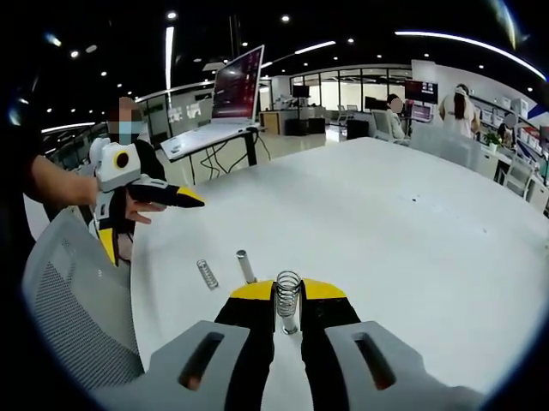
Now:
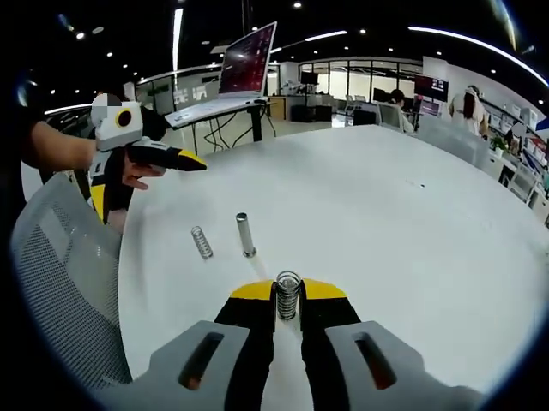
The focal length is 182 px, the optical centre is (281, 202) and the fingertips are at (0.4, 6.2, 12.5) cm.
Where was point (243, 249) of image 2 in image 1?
[245, 279]
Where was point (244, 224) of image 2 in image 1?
[245, 260]
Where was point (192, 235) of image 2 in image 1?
[198, 267]
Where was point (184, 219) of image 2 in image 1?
[188, 252]
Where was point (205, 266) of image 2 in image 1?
[212, 295]
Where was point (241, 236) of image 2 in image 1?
[243, 270]
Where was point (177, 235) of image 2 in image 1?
[183, 267]
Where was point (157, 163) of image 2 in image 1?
[157, 201]
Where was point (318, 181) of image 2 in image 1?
[313, 207]
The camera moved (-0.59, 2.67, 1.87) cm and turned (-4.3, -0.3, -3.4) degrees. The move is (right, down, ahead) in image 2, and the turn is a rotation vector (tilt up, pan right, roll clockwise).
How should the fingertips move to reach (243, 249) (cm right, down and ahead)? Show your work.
Match in image 1: (245, 279)
Lens distortion: too large to triangulate
Depth by eye ≈ 20.6 cm
Right of the camera ≈ -4.6 cm
Down from the camera ≈ 5.6 cm
From the fingertips = (right, down, depth) - fingertips = (-4.6, 5.6, 20.6) - (0.4, 6.2, 12.5) = (-5.0, -0.6, 8.1) cm
Would closing now pinch that exact spot? no
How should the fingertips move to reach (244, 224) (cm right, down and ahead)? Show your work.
Match in image 1: (245, 260)
Lens distortion: too large to triangulate
Depth by eye ≈ 17.8 cm
Right of the camera = (x - centre x) · depth / focal length = (244 - 281) · 17.8 / 182 = -3.6 cm
Down from the camera = (y - centre y) · depth / focal length = (224 - 202) · 17.8 / 182 = 2.2 cm
From the fingertips = (right, down, depth) - fingertips = (-3.6, 2.2, 17.8) - (0.4, 6.2, 12.5) = (-4.0, -4.0, 5.3) cm
Would closing now pinch that exact spot? no
